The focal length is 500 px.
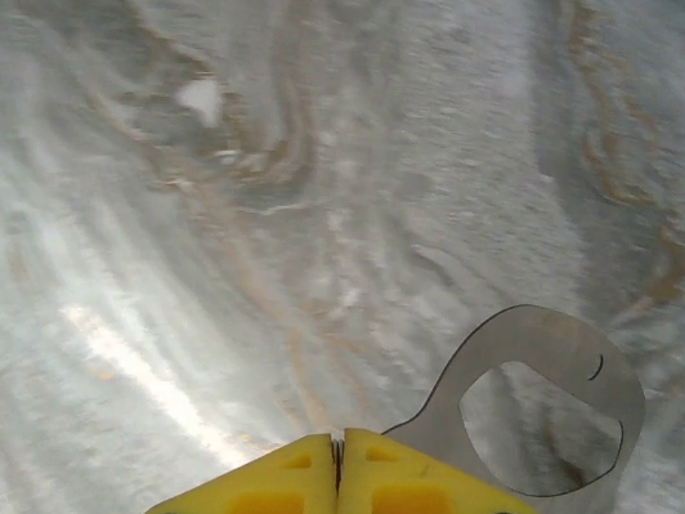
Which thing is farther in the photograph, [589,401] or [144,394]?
[144,394]

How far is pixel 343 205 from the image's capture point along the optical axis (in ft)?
0.674

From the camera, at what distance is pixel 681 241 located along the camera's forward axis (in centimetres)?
19.1

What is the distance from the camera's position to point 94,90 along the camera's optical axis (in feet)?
0.718

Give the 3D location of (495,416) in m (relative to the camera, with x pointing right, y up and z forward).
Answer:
(0.060, -0.063, 0.197)

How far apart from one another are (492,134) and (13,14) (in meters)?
0.218

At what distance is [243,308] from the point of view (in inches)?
8.24

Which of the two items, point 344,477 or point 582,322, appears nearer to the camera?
point 344,477

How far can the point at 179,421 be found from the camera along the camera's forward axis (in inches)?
8.32

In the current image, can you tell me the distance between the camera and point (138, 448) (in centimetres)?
21.3

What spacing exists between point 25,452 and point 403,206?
0.200 meters

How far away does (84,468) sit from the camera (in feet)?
0.708

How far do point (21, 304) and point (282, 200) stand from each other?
12.8 centimetres

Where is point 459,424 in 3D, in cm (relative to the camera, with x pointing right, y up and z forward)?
(4.6, -6.6, 19.8)

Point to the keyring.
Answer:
(549,410)

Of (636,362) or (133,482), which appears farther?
(133,482)

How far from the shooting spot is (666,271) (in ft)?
0.626

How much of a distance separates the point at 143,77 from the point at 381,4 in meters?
0.106
